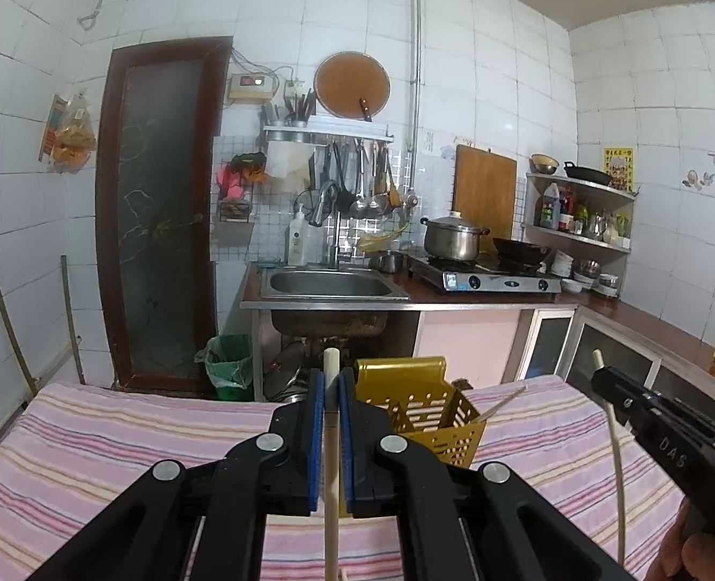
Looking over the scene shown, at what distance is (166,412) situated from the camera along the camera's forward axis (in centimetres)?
42.2

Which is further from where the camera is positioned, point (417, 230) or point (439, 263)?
point (417, 230)

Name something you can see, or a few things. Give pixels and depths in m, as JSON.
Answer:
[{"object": "big silver pot", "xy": [450, 235], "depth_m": 1.305}, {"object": "steel sink", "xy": [330, 283], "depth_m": 1.284}, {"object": "yellow utensil basket", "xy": [415, 412], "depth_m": 0.378}]

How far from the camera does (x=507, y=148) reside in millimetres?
1694

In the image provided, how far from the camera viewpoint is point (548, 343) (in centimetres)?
140.7

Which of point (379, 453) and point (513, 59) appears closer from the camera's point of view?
point (379, 453)

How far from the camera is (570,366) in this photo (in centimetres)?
140.7

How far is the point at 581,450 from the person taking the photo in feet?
1.340

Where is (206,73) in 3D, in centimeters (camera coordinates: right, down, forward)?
(-68.5, -103.7, 120.2)

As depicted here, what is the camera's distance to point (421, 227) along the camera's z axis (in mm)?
1647

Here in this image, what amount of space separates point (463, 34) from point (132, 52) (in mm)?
1810

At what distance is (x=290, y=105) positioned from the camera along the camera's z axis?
1322mm

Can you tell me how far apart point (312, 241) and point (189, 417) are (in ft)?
3.803

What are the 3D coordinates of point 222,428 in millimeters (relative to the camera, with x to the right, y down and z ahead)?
(-191, 200, 419)

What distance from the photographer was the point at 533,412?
0.516 meters

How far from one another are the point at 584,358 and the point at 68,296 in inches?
105.96

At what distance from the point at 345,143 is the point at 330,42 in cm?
56.7

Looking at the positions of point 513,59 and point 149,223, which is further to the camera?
point 513,59
